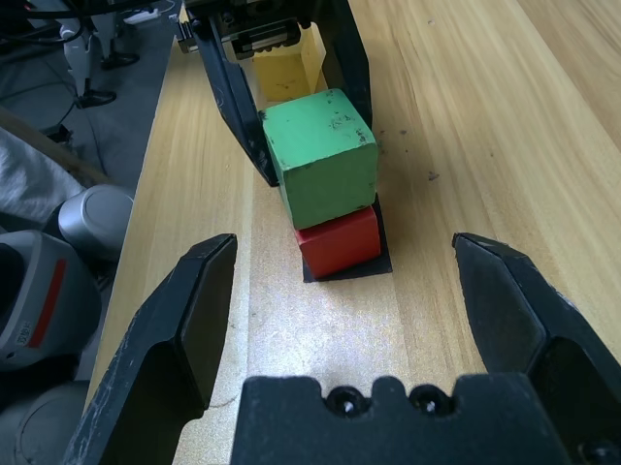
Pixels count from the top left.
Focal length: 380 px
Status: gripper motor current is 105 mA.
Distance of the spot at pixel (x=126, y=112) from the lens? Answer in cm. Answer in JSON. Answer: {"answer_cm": 179.4}
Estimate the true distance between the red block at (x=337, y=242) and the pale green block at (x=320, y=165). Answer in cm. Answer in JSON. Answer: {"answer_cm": 4.9}
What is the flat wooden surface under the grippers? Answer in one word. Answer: Table
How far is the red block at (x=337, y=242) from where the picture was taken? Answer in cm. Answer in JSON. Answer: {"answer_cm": 18.9}
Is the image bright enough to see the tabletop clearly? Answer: Yes, the tabletop is well lit and easy to see.
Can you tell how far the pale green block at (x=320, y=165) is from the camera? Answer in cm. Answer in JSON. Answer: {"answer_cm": 15.3}
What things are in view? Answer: Colored blocks, a wooden table, black gripper parts, a dark square under a block, and some equipment on the floor.
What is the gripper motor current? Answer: The gripper motor current is 105 mA.
